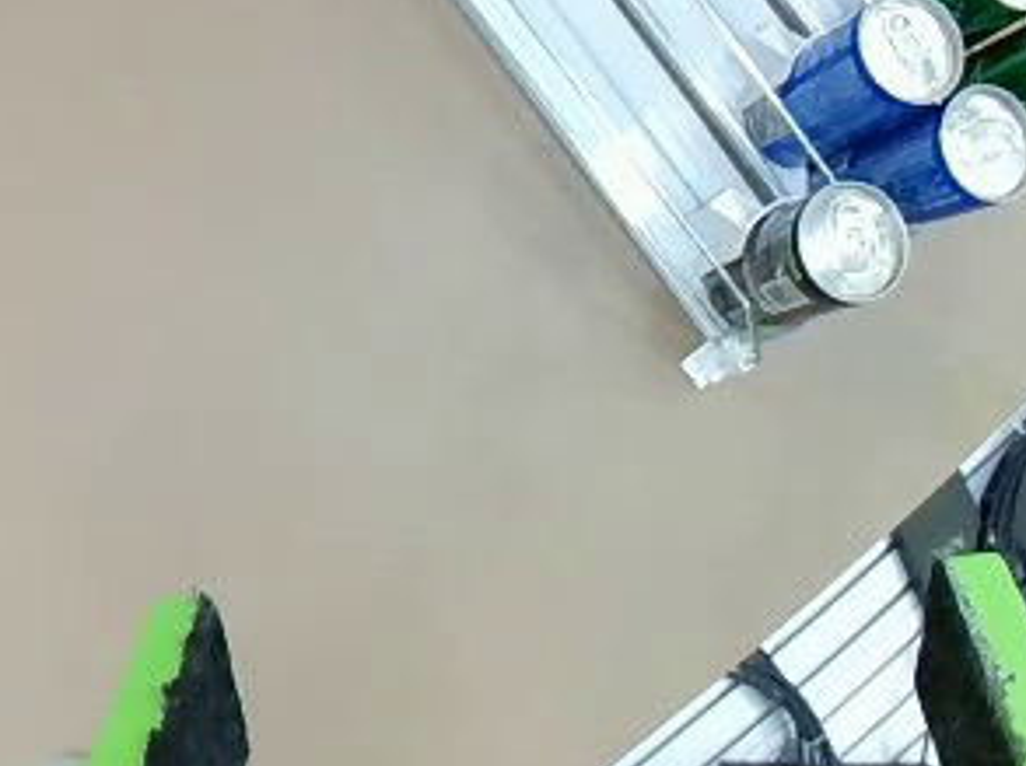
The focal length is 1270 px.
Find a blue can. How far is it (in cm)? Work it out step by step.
Pixel: (968, 155)
Edge pixels: (920, 121), (968, 207)
Size in the image = √((968 − 920)² + (207 − 121)²) = 98 px
Actual size ≈ 4.2 cm
Depth = focal length × actual size / size in the image = 1270 × 4.2 / 98 = 54.4 cm
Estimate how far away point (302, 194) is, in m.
0.600
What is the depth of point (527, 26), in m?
0.628
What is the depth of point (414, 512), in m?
0.591
